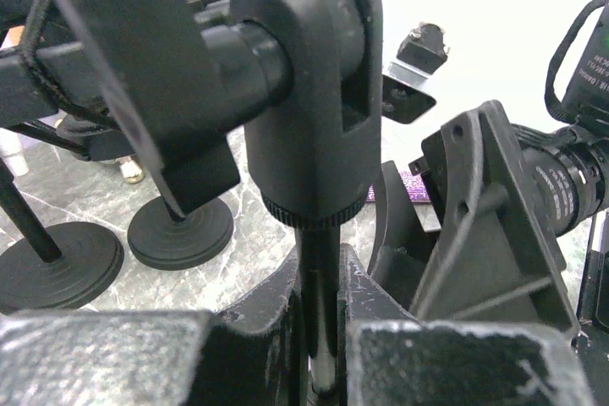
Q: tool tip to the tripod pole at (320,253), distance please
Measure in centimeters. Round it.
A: 6 cm
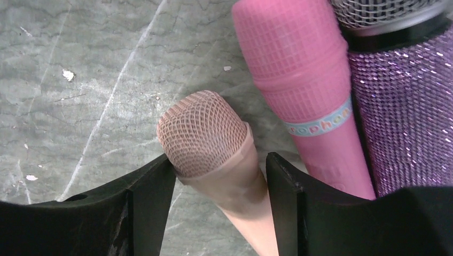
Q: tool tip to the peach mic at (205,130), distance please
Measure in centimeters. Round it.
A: 4 cm
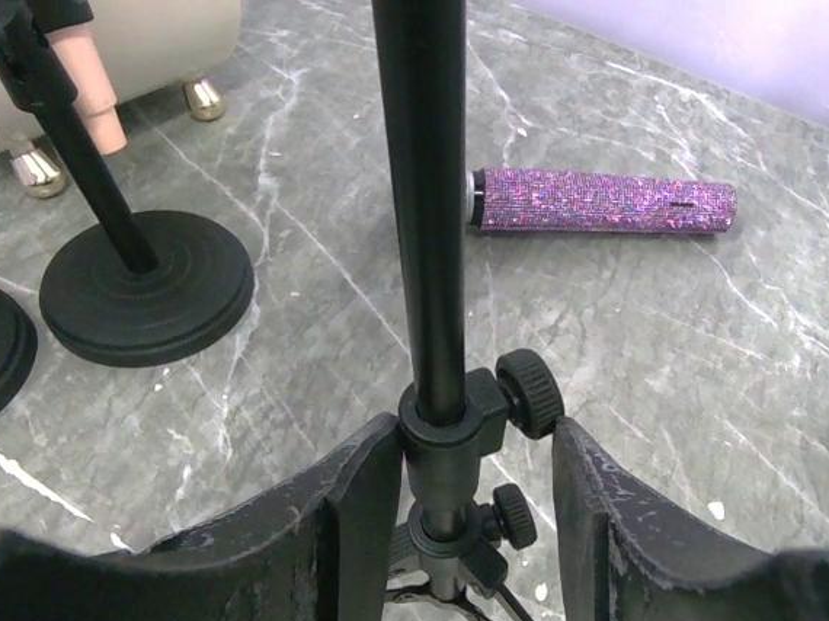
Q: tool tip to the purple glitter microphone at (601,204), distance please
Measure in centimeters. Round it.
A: 31 cm
